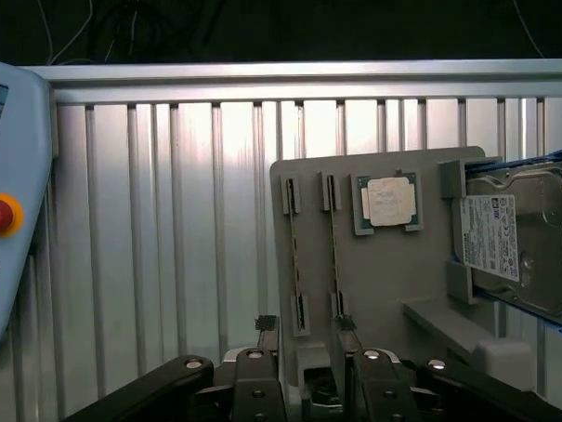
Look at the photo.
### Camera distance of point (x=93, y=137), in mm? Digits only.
347

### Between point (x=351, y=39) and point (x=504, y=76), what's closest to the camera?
point (x=504, y=76)

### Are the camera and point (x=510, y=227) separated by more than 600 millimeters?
no

